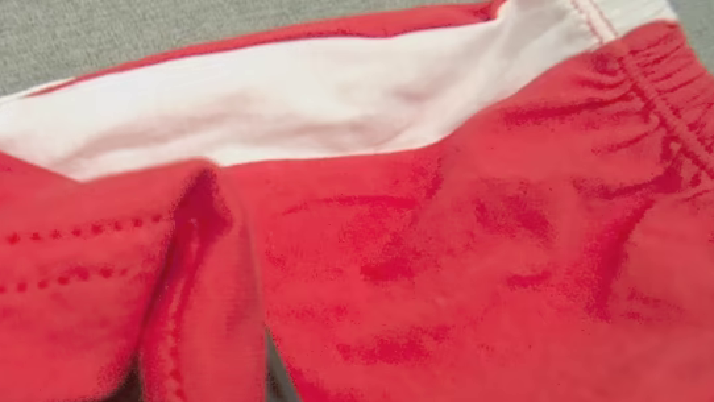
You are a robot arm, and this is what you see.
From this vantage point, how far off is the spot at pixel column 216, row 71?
approximately 18.4 centimeters

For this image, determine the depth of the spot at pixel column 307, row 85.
approximately 19.3 centimeters

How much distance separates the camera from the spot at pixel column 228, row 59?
approximately 18.8 centimeters

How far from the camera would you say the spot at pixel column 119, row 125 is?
approximately 16.2 centimeters

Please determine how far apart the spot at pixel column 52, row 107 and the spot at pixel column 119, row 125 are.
approximately 1.8 centimeters

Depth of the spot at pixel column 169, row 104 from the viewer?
approximately 17.2 centimeters

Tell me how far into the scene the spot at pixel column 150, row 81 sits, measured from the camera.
approximately 17.4 centimeters

